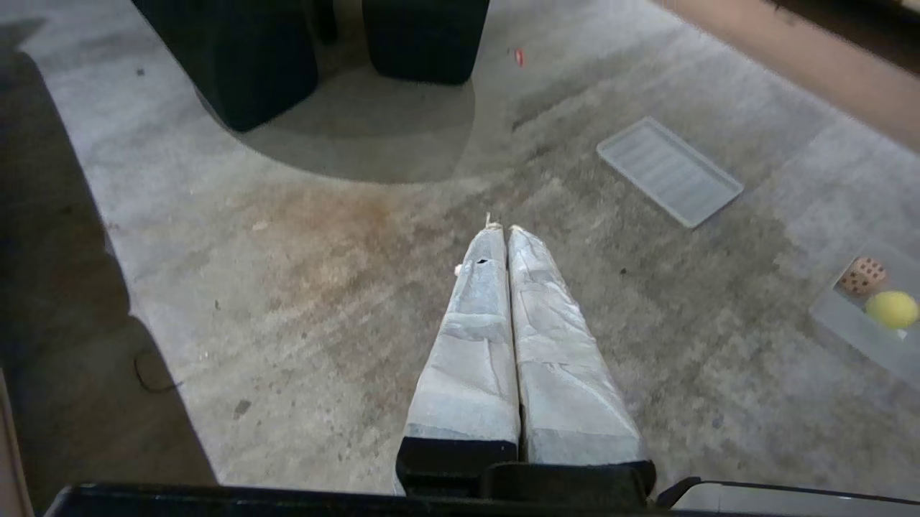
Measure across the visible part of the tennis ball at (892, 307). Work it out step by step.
True span ≈ 6.3 cm
Edges: (884, 325), (901, 292)
Span in the image = sqrt((901 - 884)^2 + (325 - 292)^2) = 37 px
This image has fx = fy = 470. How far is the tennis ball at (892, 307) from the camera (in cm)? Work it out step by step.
Distance from the camera = focal length * true span / span in the image = 470 * 6.3 / 37 = 80.0 cm
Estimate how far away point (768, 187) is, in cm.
98.9
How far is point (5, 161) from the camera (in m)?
0.95
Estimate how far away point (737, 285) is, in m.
0.85
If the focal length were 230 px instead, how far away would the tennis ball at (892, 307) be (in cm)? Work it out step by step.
Distance from the camera = focal length * true span / span in the image = 230 * 6.3 / 37 = 39.2 cm
